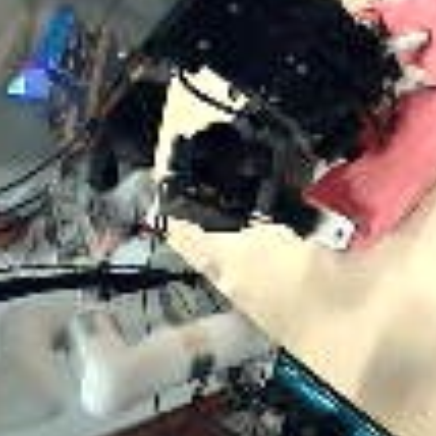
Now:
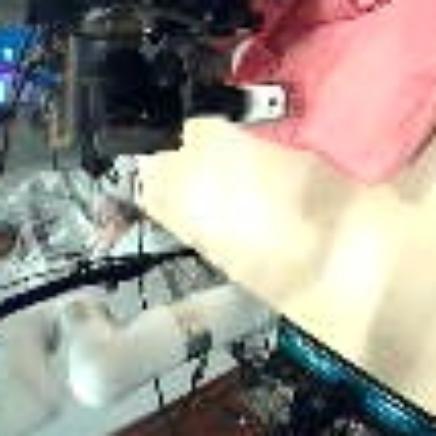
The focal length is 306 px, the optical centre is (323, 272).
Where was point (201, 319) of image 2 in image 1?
[206, 344]
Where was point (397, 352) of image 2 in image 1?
[390, 383]
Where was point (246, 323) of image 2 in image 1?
[247, 352]
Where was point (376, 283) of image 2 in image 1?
[373, 322]
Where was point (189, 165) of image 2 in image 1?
hidden
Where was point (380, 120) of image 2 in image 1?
[391, 184]
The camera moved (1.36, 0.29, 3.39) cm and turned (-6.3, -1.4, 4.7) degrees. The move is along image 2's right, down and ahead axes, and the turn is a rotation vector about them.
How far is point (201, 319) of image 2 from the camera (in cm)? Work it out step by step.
Match in image 1: (206, 344)
Lens distortion: too large to triangulate
Depth ~ 43.1 cm
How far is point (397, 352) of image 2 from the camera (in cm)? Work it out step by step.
Match in image 1: (390, 383)
Lens distortion: too large to triangulate
Depth ~ 32.6 cm
